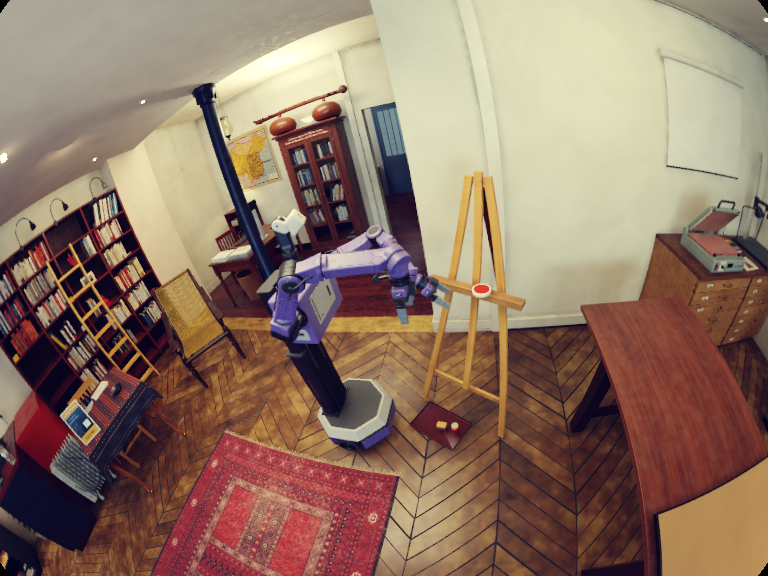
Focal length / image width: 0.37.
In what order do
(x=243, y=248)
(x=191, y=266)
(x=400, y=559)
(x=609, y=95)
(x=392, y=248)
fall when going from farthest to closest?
1. (x=191, y=266)
2. (x=243, y=248)
3. (x=609, y=95)
4. (x=400, y=559)
5. (x=392, y=248)

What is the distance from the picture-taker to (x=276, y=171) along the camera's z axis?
162.31 inches

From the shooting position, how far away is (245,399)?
225.5 cm

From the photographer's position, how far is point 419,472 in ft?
4.889

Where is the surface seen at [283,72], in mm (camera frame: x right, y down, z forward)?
(-1470, -3153, 3147)

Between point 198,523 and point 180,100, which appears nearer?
point 198,523

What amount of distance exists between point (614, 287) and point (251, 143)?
5.159 m

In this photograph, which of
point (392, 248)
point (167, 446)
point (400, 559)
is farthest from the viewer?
point (167, 446)

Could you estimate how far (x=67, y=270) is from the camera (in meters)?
1.899

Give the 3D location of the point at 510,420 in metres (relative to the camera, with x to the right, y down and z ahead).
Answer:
(0.844, 0.884, 1.629)

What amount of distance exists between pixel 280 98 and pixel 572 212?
407.3 centimetres

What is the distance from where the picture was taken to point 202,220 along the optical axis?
4.223 meters

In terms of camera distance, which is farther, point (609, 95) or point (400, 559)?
point (609, 95)

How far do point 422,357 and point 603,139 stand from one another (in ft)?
7.092

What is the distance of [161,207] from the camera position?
3.129 meters

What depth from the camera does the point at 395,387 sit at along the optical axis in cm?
210.6

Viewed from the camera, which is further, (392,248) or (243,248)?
(243,248)

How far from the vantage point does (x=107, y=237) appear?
2329 millimetres

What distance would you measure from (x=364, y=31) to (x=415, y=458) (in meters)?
4.152

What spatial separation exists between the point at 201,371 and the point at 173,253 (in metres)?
1.922

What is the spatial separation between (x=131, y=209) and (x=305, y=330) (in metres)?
3.589

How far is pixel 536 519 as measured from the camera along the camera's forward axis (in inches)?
40.77

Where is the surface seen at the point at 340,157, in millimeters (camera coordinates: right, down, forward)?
(-579, -1737, 3489)
